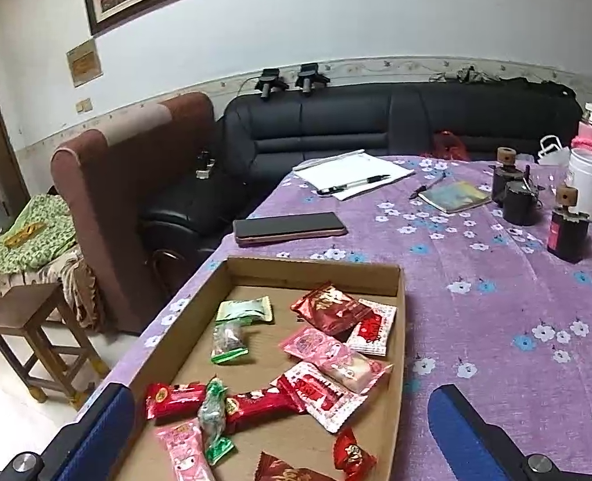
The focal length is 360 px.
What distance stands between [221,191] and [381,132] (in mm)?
749

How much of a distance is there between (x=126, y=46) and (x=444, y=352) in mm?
2367

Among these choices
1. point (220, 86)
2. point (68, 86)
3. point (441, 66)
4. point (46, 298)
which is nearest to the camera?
point (46, 298)

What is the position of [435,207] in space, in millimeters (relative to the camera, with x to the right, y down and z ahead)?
(230, -59, 559)

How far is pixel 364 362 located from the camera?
27.7 cm

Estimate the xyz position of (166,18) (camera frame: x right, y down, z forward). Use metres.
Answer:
(-0.729, -1.325, 1.702)

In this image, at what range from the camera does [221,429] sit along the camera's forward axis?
23.5cm

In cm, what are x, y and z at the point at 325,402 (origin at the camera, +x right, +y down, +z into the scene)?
(2.3, 12.1, 24.8)

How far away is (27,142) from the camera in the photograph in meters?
2.419

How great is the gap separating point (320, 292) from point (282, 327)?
0.173 ft

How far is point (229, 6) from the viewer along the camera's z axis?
161.0cm

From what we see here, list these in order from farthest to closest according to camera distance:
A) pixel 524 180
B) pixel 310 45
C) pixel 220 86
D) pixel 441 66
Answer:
pixel 220 86, pixel 310 45, pixel 441 66, pixel 524 180

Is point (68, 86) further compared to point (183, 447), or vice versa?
point (68, 86)

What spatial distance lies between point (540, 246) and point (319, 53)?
157.5 centimetres

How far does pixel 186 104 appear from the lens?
1.688m

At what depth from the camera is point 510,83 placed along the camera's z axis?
136.0cm

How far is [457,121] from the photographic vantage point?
140.1 centimetres

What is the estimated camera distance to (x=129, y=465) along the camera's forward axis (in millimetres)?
220

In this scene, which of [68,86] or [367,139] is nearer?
[367,139]

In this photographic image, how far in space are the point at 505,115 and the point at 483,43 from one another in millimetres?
417

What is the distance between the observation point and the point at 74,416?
1.112 metres

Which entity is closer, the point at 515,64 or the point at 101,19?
the point at 515,64

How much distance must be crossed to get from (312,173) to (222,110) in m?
1.411
